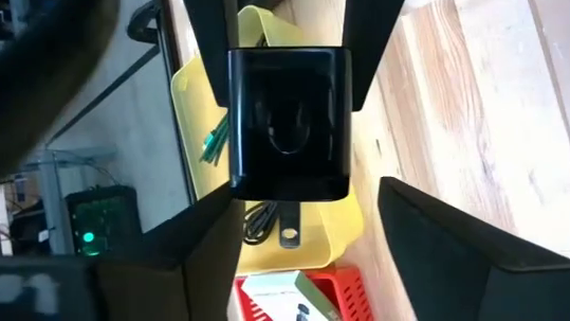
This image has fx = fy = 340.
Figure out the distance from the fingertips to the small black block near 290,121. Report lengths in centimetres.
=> 3.7 cm
